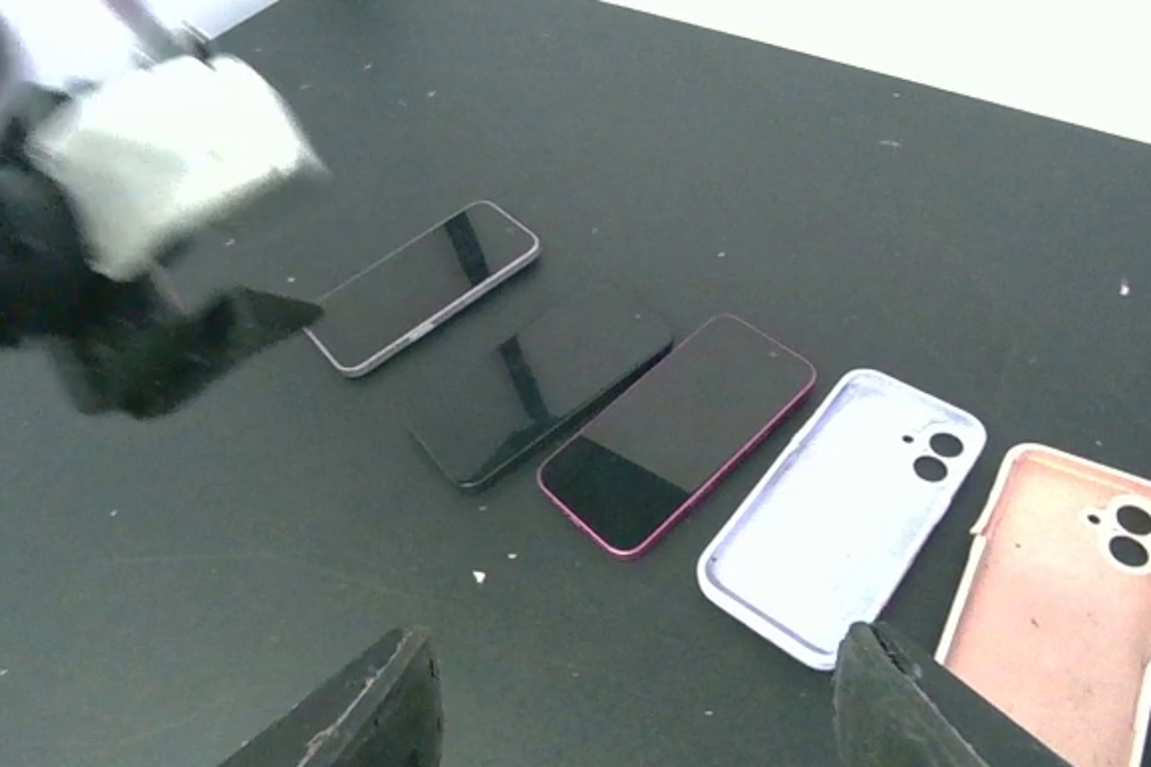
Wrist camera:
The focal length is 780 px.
In the real world, how wide is the phone case at (820, 543)?
[A] 7.7 centimetres
[B] 15.1 centimetres

A

What is the distance between the camera and the pink case at (621, 553)?
[A] 36.2 centimetres
[B] 5.4 centimetres
[C] 10.2 centimetres
[D] 19.2 centimetres

A

The pink case at (621, 553) is how far from the pink-cased phone at (635, 471)?
[A] 1.8 centimetres
[B] 6.8 centimetres
[C] 2.8 centimetres
[D] 4.4 centimetres

D

